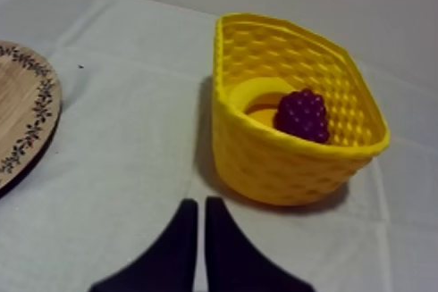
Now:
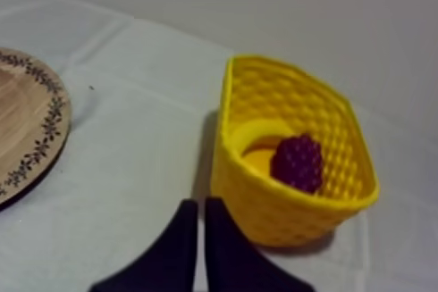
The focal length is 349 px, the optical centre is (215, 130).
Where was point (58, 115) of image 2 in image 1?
[48, 97]
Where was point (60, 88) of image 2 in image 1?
[48, 71]
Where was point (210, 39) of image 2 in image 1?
[198, 8]
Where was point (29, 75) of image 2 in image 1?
[17, 62]
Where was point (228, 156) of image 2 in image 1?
[226, 111]
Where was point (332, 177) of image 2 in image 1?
[338, 128]
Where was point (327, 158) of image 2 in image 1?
[332, 110]
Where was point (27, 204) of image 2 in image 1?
[23, 190]
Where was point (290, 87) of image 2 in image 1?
[285, 42]
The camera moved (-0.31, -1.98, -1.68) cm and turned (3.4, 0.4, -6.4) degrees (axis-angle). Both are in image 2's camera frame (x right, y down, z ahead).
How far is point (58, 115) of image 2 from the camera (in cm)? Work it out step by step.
In image 1: (48, 97)
Lens distortion: too large to triangulate
Depth by eye ≈ 37.6 cm
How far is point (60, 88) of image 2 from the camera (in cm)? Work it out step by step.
In image 1: (48, 71)
Lens distortion: too large to triangulate
Depth by eye ≈ 40.8 cm
